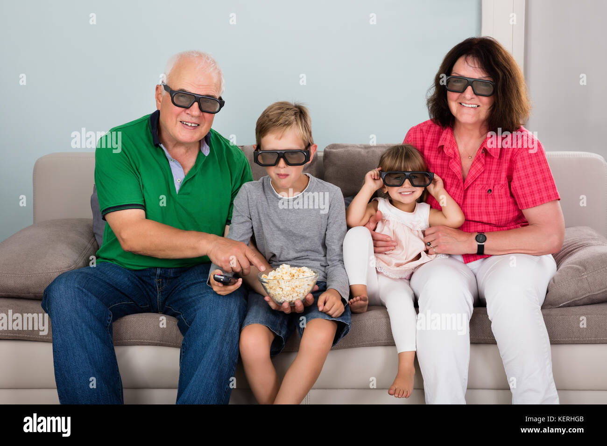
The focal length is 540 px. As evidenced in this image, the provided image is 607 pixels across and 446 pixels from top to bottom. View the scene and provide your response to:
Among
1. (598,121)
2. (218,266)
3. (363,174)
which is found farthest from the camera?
(598,121)

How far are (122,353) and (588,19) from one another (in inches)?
122

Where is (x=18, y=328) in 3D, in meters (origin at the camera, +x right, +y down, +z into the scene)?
(-1.01, 0.37, 1.91)

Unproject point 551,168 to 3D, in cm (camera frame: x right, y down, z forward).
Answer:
(121, -26, 261)

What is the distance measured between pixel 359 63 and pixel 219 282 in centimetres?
206

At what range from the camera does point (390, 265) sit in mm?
2135

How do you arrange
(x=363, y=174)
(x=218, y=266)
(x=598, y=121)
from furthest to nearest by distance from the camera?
1. (x=598, y=121)
2. (x=363, y=174)
3. (x=218, y=266)

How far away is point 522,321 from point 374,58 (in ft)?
6.89

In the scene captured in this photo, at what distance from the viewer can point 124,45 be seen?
331cm

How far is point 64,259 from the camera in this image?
206 cm

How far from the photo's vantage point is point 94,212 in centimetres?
236

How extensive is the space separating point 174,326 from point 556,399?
4.18 feet

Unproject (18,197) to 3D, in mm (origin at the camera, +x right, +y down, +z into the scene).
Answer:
(-1878, -171, 3533)

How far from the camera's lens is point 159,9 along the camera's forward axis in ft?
10.8

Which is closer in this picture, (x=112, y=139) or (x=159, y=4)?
(x=112, y=139)

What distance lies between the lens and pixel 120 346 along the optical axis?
1.88 meters

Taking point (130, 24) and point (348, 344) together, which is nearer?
point (348, 344)

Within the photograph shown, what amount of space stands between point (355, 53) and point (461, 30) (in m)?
0.66

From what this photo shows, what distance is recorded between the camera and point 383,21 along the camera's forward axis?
3312mm

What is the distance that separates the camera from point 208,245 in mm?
1807

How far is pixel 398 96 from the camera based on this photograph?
11.0 ft

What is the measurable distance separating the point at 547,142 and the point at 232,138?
2006 millimetres

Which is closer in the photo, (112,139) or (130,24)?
(112,139)
